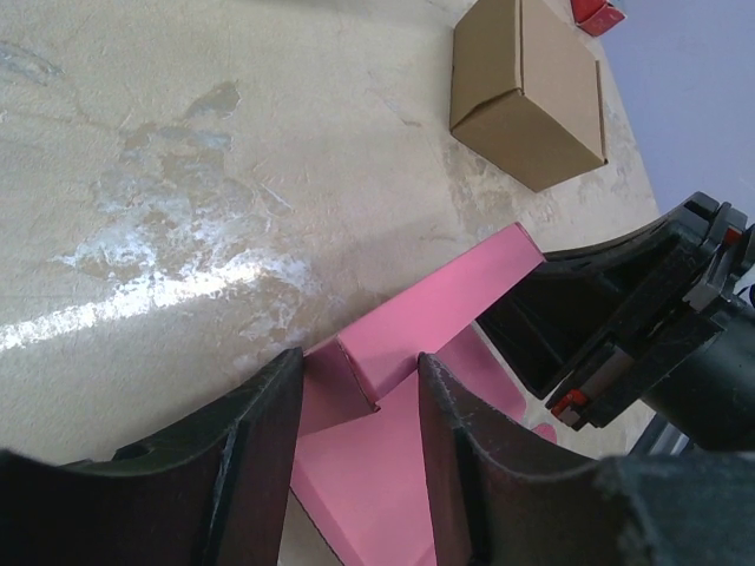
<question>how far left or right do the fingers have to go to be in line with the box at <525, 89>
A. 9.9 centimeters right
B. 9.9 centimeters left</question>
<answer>A. 9.9 centimeters right</answer>
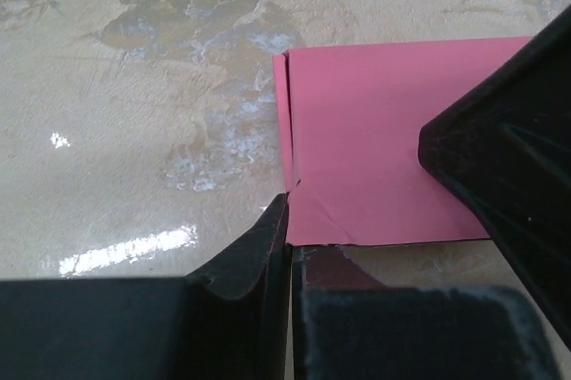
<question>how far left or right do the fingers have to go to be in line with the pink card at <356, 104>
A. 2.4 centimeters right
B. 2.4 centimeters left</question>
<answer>A. 2.4 centimeters right</answer>
